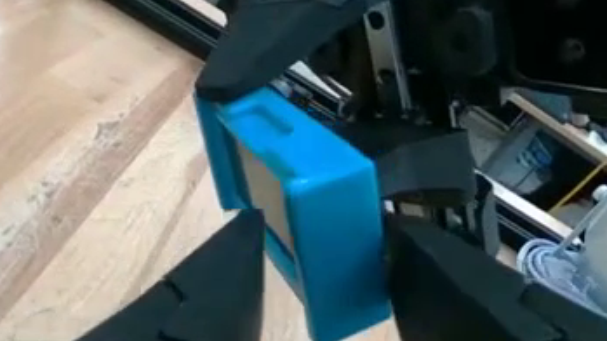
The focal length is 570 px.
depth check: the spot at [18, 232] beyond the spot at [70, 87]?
no

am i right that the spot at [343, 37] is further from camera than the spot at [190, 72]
no

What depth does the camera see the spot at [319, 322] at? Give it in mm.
The camera is 99 millimetres from the spot at [319, 322].

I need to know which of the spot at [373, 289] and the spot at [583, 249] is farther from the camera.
That's the spot at [583, 249].

